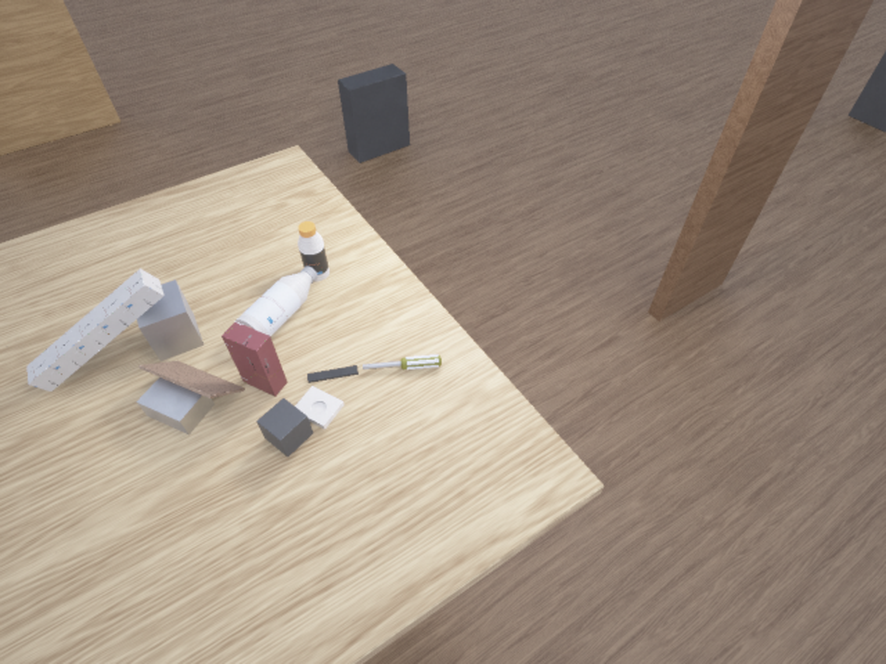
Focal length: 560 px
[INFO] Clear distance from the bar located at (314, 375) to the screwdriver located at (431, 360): 0.9 cm
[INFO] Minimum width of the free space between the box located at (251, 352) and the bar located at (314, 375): 3.2 cm
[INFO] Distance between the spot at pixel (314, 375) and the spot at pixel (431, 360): 19.2 cm
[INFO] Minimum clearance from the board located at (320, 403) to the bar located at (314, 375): 1.5 cm
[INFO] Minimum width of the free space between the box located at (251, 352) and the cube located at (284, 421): 4.5 cm
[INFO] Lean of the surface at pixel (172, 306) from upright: 90 deg
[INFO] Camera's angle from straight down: 40 deg
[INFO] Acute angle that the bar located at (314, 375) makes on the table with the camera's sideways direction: 12 deg
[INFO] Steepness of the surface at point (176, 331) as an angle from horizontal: 90 deg
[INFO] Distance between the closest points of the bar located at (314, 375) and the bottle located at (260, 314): 9.7 cm
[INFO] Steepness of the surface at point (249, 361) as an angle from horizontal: 90 deg
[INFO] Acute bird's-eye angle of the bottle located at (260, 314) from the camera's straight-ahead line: 30 deg
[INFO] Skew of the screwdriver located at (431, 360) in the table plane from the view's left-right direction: 6 deg
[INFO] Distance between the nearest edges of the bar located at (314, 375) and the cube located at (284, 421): 6.3 cm
